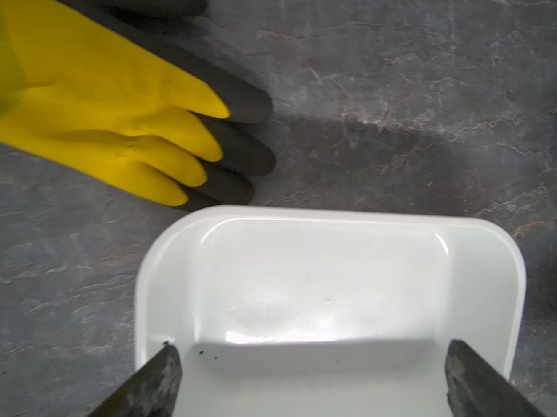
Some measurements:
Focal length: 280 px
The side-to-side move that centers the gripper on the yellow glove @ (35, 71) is 156 mm left.
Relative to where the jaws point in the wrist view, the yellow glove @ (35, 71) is 82 mm up.
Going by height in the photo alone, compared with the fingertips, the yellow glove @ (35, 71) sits higher.
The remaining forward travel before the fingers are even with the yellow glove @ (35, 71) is 115 mm.
